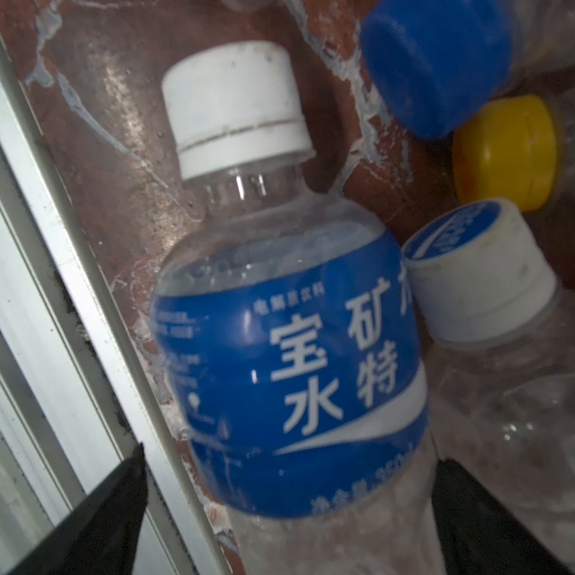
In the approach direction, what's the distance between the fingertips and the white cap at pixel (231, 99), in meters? Approximately 0.02 m.
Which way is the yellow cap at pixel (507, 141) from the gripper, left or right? Looks like right.
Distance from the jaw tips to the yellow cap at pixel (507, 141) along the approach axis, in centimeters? Estimated 3 cm.
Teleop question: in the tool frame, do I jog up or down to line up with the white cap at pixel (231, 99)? You'd move up.
